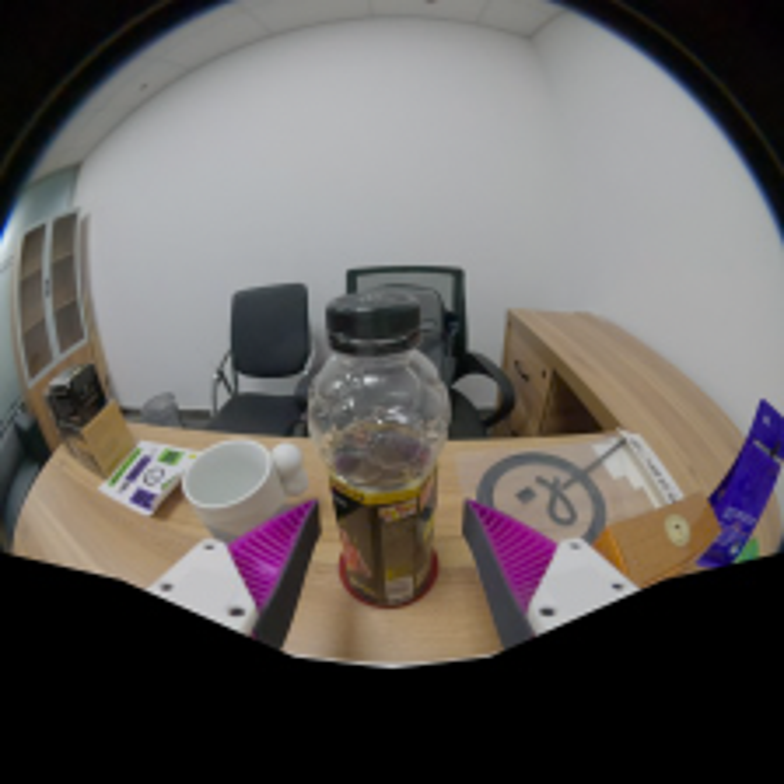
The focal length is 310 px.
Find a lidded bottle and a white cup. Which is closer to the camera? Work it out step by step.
Lidded bottle: pixel (379, 456), depth ≈ 13.3 cm
White cup: pixel (229, 477), depth ≈ 26.9 cm
Comparison: 13.3 < 26.9
Closer to the camera: lidded bottle
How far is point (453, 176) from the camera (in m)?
1.112
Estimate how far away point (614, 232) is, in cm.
83.9
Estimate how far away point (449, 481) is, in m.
0.342
